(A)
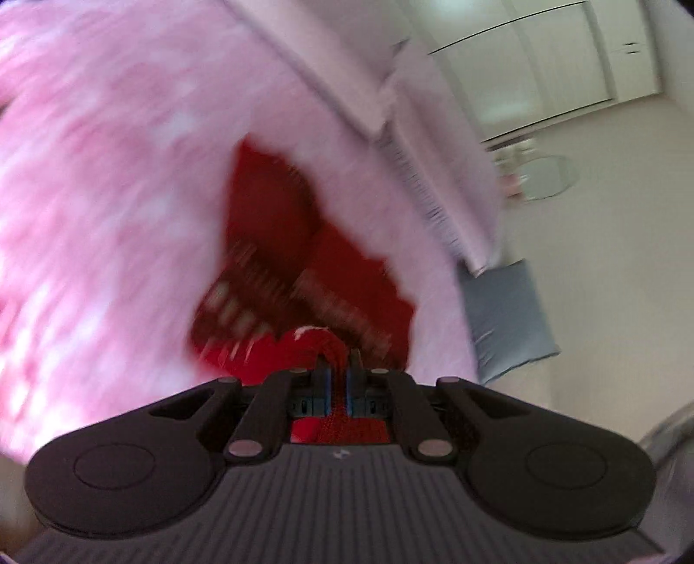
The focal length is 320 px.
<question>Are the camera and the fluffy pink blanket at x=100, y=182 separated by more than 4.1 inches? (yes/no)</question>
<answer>Yes</answer>
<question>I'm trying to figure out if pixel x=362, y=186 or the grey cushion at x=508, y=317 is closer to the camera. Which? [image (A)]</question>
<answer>Pixel x=362, y=186</answer>
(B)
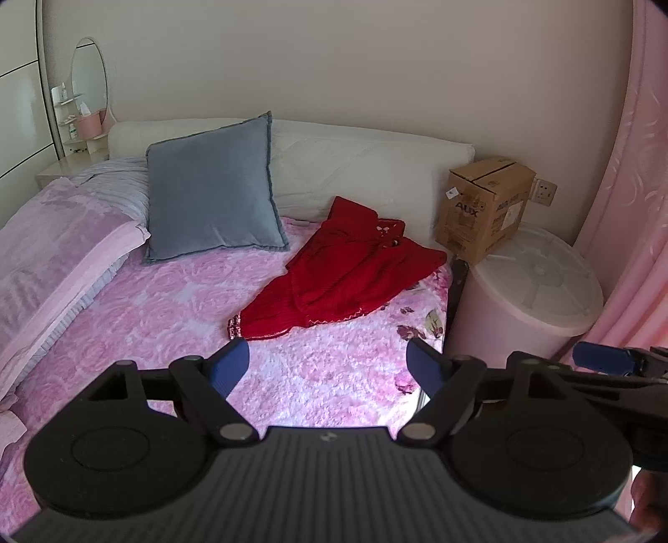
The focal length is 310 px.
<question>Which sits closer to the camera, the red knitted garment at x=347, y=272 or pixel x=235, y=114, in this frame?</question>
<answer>The red knitted garment at x=347, y=272</answer>
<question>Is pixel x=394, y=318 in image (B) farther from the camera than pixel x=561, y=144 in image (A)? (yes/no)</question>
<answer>No</answer>
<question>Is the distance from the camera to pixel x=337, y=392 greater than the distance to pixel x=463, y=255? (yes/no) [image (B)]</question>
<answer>No</answer>
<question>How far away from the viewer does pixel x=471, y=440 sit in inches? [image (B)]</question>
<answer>Approx. 2.1 inches</answer>
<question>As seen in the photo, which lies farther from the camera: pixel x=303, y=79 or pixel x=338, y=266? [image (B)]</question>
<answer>Pixel x=303, y=79</answer>
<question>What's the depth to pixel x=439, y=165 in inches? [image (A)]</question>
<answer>Approx. 32.9 inches</answer>
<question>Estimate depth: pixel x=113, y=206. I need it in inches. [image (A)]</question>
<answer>Approx. 9.7 inches</answer>
